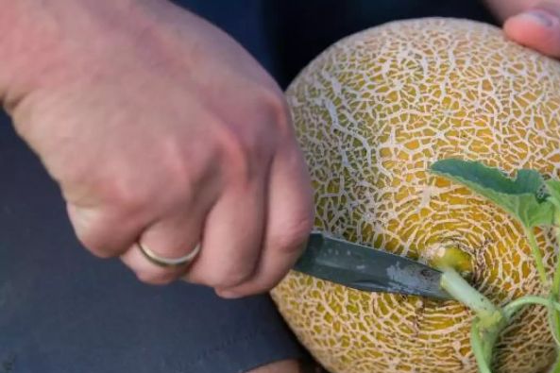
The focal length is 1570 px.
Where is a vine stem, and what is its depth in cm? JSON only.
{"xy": [558, 323], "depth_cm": 64.3}
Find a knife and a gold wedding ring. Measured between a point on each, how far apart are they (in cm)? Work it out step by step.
Knife: at (366, 267), depth ≈ 64.9 cm
Gold wedding ring: at (168, 260), depth ≈ 60.8 cm
Difference in the image plane ≈ 7.5 cm
Depth difference = 64.9 - 60.8 = 4.1 cm
Straight-line distance = √(difference in the image plane² + depth difference²) = √(7.5² + 4.1²) = 8.5 cm
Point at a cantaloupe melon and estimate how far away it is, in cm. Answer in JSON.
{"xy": [422, 211], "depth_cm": 67.6}
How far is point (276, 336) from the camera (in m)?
0.739
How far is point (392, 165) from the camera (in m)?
0.682
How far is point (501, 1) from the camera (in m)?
0.896
